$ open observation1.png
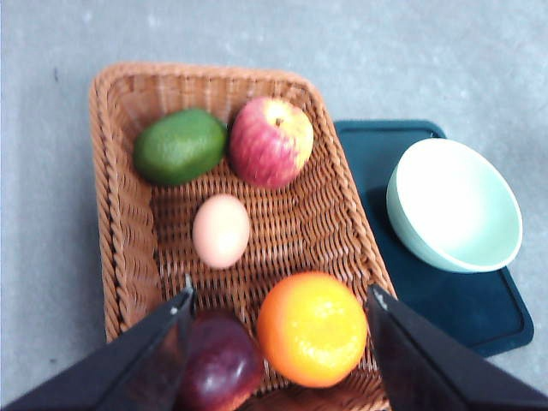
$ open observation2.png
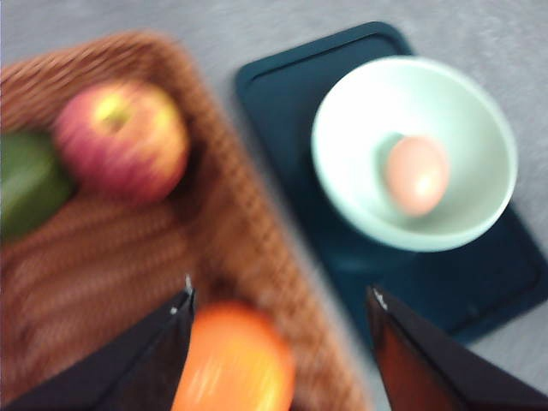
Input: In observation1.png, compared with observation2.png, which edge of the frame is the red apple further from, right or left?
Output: left
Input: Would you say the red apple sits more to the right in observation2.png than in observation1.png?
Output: no
